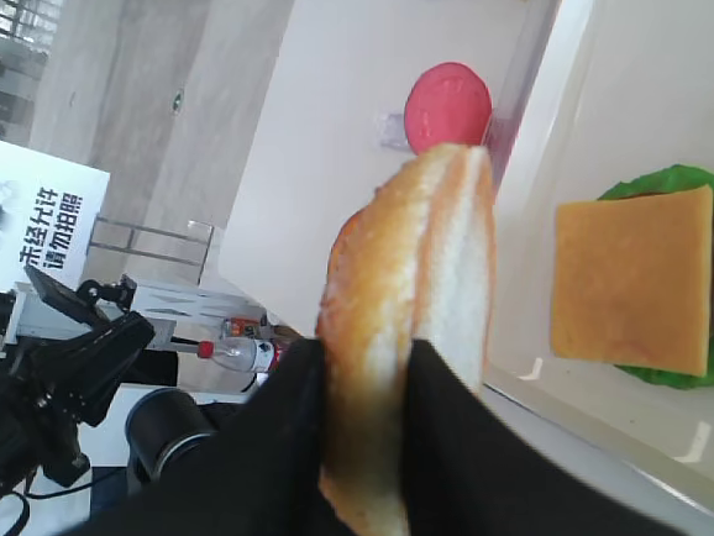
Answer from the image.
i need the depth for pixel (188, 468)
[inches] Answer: roughly 2.9 inches
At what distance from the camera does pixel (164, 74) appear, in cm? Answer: roughly 409.0 centimeters
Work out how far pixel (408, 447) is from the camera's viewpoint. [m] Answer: roughly 0.103 meters
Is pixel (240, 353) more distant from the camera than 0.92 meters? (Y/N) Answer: Y
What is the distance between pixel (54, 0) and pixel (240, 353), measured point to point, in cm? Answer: roughly 478.4 centimeters
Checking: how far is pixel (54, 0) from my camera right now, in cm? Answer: roughly 478.8 centimeters
